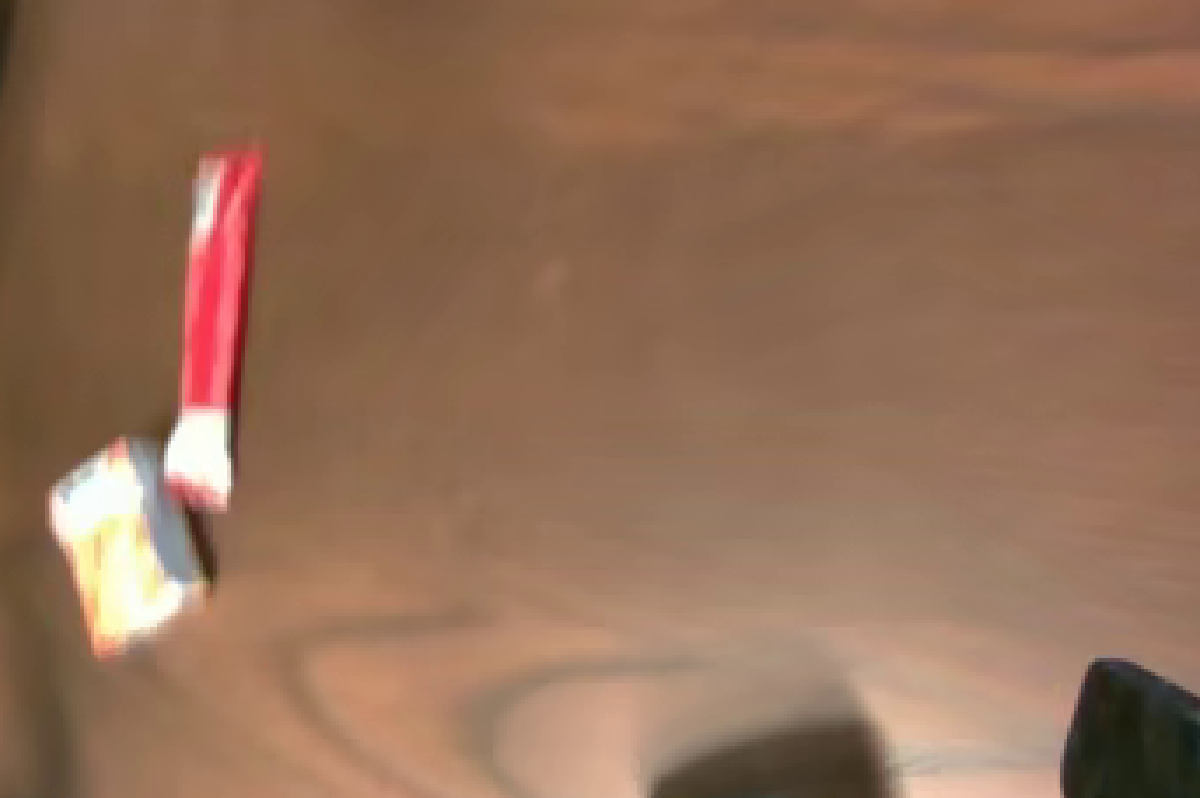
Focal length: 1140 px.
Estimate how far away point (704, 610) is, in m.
0.378
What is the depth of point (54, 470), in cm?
57.3
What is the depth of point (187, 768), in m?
0.495
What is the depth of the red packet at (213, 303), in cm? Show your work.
True span ~ 16.3 cm
Endpoints: (195, 505), (228, 153)
Span in the image = sqrt((228 - 195)**2 + (505 - 153)**2) = 354 px
Distance = focal length * true span / span in the image = 1140 * 16.3 / 354 = 52.5 cm
